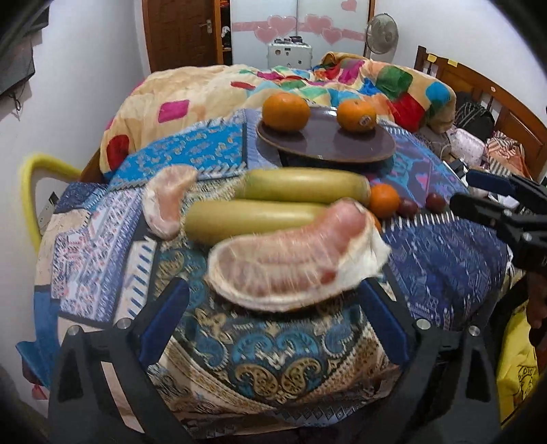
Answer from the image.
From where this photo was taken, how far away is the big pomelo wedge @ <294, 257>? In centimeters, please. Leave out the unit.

12.2

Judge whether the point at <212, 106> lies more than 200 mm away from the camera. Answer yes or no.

yes

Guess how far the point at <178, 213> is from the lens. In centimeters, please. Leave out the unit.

18.7

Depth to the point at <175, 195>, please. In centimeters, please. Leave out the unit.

19.7

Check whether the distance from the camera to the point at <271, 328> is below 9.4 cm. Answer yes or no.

no

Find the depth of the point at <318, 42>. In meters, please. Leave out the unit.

1.466

